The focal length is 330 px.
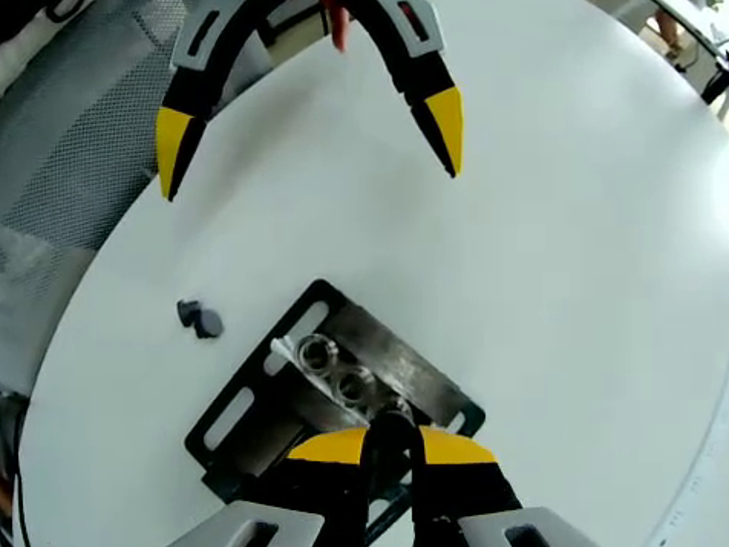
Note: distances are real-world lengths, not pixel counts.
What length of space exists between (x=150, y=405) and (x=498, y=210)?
0.292 meters

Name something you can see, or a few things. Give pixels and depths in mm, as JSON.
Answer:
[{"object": "dark rubber stopper", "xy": [394, 431], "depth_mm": 118}]

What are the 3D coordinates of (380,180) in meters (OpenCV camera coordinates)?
(0.011, -0.066, 0.224)

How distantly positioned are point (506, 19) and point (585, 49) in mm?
118

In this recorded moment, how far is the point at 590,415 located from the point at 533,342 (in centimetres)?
7.8

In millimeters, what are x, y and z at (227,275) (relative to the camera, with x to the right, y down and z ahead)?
(-94, 1, 209)

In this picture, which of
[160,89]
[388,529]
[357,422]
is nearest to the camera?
[357,422]

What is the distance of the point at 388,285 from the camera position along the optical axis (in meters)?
0.206

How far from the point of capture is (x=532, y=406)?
0.184 meters

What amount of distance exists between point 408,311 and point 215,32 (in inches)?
7.71

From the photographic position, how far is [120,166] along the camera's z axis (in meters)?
0.240

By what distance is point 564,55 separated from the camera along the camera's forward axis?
27.0 centimetres

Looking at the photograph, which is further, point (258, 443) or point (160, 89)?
point (160, 89)

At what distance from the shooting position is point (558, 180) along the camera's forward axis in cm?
22.5

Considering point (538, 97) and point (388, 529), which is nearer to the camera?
point (388, 529)

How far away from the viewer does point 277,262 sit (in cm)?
21.1

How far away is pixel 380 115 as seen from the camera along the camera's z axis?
0.786 ft

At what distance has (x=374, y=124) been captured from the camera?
0.778ft
